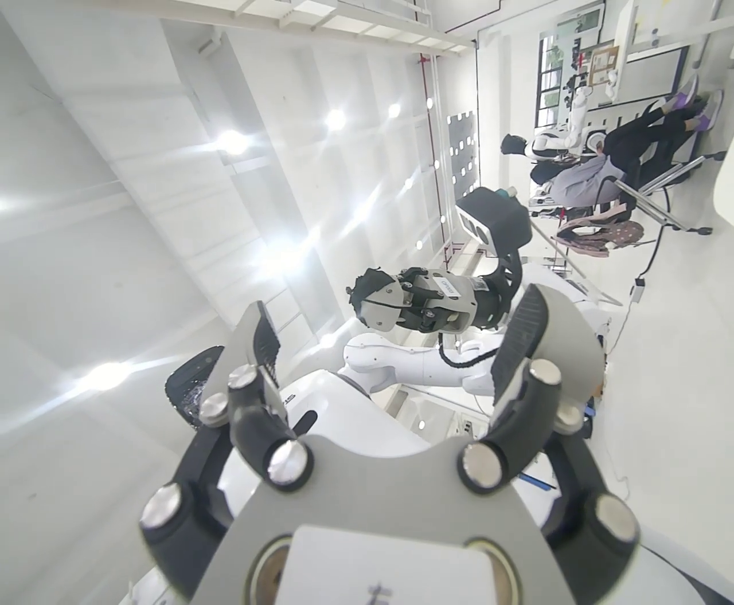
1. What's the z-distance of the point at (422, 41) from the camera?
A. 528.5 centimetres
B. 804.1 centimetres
A. 528.5 centimetres
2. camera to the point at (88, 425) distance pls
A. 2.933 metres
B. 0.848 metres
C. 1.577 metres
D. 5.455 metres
A. 2.933 metres
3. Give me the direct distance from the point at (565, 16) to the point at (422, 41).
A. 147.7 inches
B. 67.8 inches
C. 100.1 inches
C. 100.1 inches
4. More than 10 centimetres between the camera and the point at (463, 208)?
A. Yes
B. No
A. Yes
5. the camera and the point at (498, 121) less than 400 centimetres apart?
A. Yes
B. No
B. No
